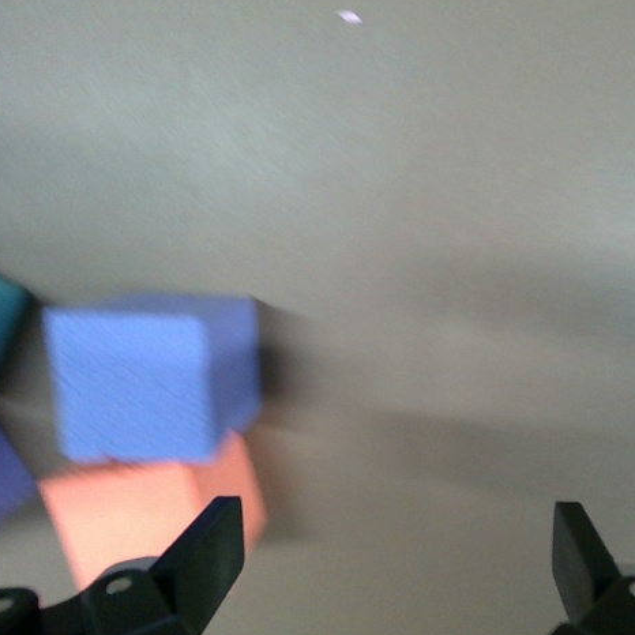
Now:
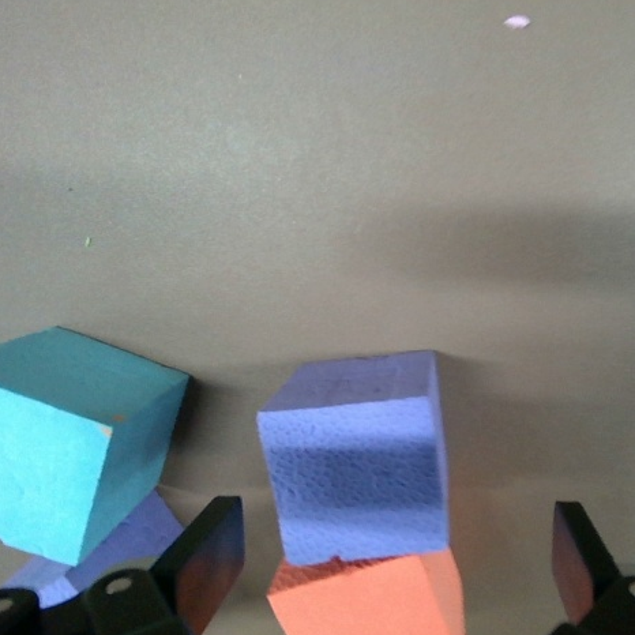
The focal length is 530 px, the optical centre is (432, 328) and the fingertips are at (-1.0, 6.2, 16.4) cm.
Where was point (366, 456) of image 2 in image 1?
[144, 366]
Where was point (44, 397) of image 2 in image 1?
out of view
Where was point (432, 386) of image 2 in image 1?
[230, 320]
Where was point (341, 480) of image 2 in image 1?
[120, 385]
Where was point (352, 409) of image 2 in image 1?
[135, 322]
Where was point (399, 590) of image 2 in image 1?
[166, 494]
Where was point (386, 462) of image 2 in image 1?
[161, 373]
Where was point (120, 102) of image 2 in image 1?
out of view
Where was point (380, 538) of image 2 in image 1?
[150, 442]
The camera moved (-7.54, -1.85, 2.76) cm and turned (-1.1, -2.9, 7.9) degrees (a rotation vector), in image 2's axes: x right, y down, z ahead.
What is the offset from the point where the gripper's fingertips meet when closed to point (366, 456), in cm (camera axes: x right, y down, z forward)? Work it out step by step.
In image 1: (144, 366)
Lens distortion: small
Corrected for the turn = (144, 366) rotated by (1.1, 2.9, -7.9) degrees = (185, 391)
Shift in x = 185 - 366 = -181 px
Pixels from centre = 185 - 432 = -247 px
Depth = (focal length * move right - pixels from centre * move ahead) / shift = (530 * (-7.54) - (-247) * 2.76) / (-181) = (-3996.2 - (-681.72)) / (-181) = -3314.48 / (-181) = 18.3 cm
Right of the camera = (x - centre x) * depth / focal length = (366 - 432) * 18.3 / 530 = -2.3 cm
Down from the camera = (y - centre y) * depth / focal length = (456 - 328) * 18.3 / 530 = 4.4 cm
Offset = (right, down, depth) - fingertips = (-2.3, 4.4, 18.3) - (-1.0, 6.2, 16.4) = (-1.3, -1.8, 1.9) cm
Would the fingertips close on that exact spot? no
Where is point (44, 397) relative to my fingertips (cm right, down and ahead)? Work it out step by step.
In image 1: out of view, so can't triangulate
Estimated depth ≈ 18.1 cm
Right of the camera ≈ -13.4 cm
Down from the camera ≈ 2.4 cm
Offset = (right, down, depth) - fingertips = (-13.4, 2.4, 18.1) - (-1.0, 6.2, 16.4) = (-12.4, -3.8, 1.7) cm
Would the fingertips close on that exact spot? no
